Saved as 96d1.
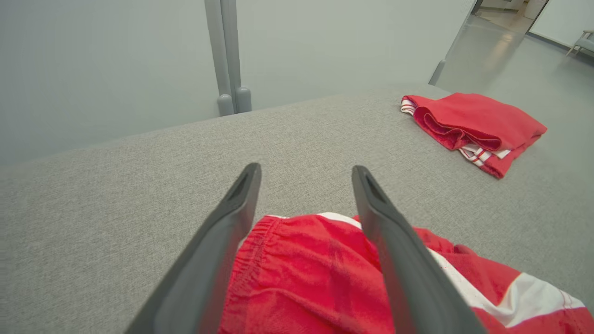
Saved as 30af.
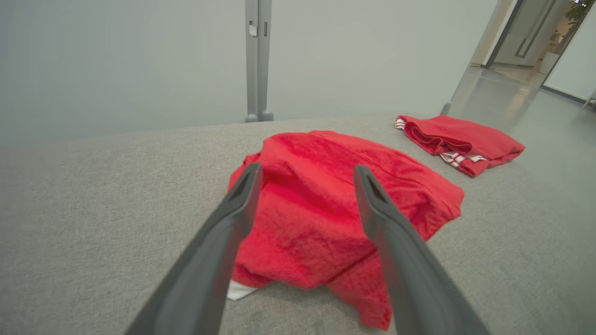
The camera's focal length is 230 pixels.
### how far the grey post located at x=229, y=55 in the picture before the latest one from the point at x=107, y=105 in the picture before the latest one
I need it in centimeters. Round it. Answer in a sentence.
The 3D distance between the grey post located at x=229, y=55 in the picture before the latest one and the point at x=107, y=105 in the picture before the latest one comes to 29cm.

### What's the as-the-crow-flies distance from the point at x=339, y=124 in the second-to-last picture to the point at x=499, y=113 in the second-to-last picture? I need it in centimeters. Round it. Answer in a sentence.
The point at x=499, y=113 in the second-to-last picture lies at a distance from the point at x=339, y=124 in the second-to-last picture of about 27cm.

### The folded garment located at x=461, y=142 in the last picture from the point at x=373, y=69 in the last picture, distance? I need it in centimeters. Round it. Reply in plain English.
Straight-line distance, the folded garment located at x=461, y=142 in the last picture to the point at x=373, y=69 in the last picture: 54cm.

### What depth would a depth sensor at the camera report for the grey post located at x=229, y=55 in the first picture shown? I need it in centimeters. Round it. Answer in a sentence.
The range from the camera to the grey post located at x=229, y=55 in the first picture shown is 54cm.

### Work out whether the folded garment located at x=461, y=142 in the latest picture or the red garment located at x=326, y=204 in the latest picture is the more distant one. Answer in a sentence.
Given the folded garment located at x=461, y=142 in the latest picture and the red garment located at x=326, y=204 in the latest picture, the farther one from the lens is the folded garment.

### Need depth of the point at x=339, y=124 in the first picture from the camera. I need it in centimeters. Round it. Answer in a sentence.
The point at x=339, y=124 in the first picture lies at roughly 33cm from the camera.

